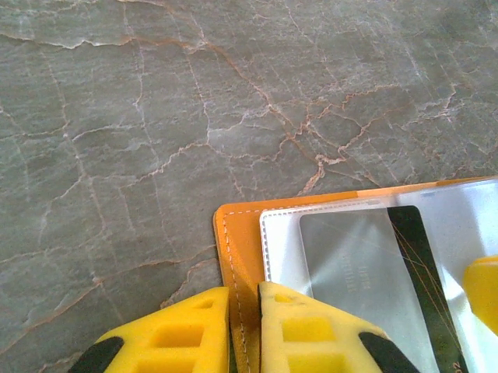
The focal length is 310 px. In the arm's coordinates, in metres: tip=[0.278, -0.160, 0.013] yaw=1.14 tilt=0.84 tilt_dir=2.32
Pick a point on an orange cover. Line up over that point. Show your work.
Orange cover: pixel (236, 221)
Spot straight below the gripper: (244, 299)
Error right in the image ≈ -0.003 m
Error up in the image ≈ 0.025 m
Image right, in the arm's axes = (cos(yaw), sin(yaw)) = (cos(1.14), sin(1.14)) = (0.418, 0.909)
Image up, in the arm's axes = (-sin(yaw), cos(yaw)) = (-0.909, 0.418)
Move = error right × image right + error up × image up = -0.003 × (0.418, 0.909) + 0.025 × (-0.909, 0.418) = (-0.024, 0.008) m
Goal = tip + move = (0.278, -0.160) + (-0.024, 0.008) = (0.254, -0.152) m
Distance to move = √((-0.024)² + 0.008²) = 0.025 m
Lined up before moving (within 0.02 m)? 0.025 ≥ 0.02, so no
